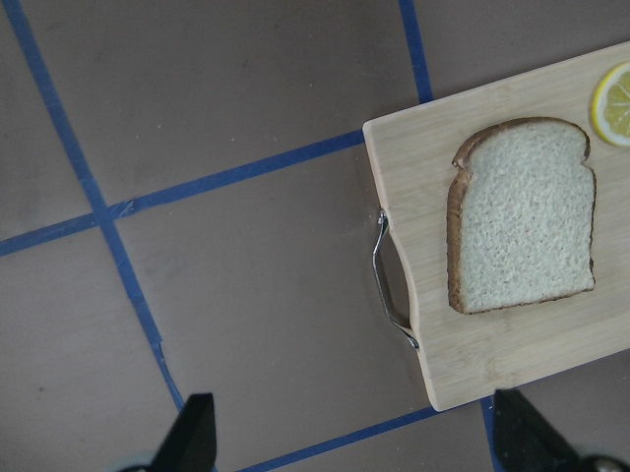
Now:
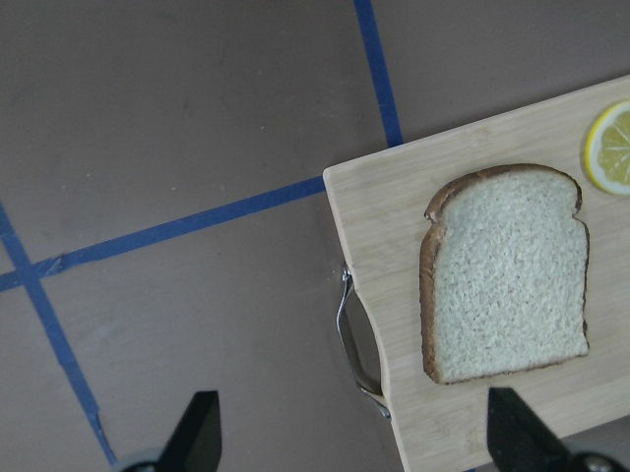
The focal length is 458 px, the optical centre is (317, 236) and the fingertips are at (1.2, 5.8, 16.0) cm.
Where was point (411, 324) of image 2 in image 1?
[439, 261]
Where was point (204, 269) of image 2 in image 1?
[257, 213]
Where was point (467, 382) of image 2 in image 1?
[487, 312]
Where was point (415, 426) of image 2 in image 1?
[441, 355]
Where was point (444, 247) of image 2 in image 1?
[470, 189]
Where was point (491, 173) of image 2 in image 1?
[512, 124]
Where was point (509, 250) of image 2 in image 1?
[526, 193]
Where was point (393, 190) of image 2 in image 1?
[425, 140]
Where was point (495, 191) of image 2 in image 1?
[515, 140]
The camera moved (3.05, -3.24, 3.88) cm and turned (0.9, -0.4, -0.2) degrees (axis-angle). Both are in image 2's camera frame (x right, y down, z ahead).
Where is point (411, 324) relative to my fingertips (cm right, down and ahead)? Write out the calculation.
Same point in image 1: (439, 261)
Lens distortion: small
Corrected for the turn = (439, 261) rotated by (-0.9, 0.4, 0.2) degrees = (442, 269)
Parallax in y = 269 - 324 = -55 px
Pixels from centre = 269 - 236 = 33 px
Depth = (focal length * move down - pixels from centre * move ahead) / parallax = (458 * (-3.24) - 33 * 3.88) / (-55) = (-1483.92 - 128.04) / (-55) = -1611.96 / (-55) = 29.3 cm
Right of the camera = (x - centre x) * depth / focal length = (411 - 317) * 29.3 / 458 = 6.0 cm
Down from the camera = (y - centre y) * depth / focal length = (324 - 236) * 29.3 / 458 = 5.6 cm
Offset = (right, down, depth) - fingertips = (6.0, 5.6, 29.3) - (1.2, 5.8, 16.0) = (4.8, -0.2, 13.3) cm
Between the fingers? no
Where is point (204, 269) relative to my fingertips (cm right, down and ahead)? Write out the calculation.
Same point in image 1: (257, 213)
Lens distortion: small
Corrected for the turn = (257, 213) rotated by (-0.9, 0.4, 0.2) degrees = (260, 220)
Parallax in x = 260 - 204 = 56 px
Pixels from centre = 260 - 317 = -57 px
Depth = (focal length * move right - pixels from centre * move ahead) / parallax = (458 * 3.05 - (-57) * 3.88) / 56 = (1396.9 - (-221.16)) / 56 = 1618.06 / 56 = 28.9 cm
Right of the camera = (x - centre x) * depth / focal length = (204 - 317) * 28.9 / 458 = -7.1 cm
Down from the camera = (y - centre y) * depth / focal length = (269 - 236) * 28.9 / 458 = 2.1 cm
Offset = (right, down, depth) - fingertips = (-7.1, 2.1, 28.9) - (1.2, 5.8, 16.0) = (-8.3, -3.7, 12.9) cm
Between the fingers? no
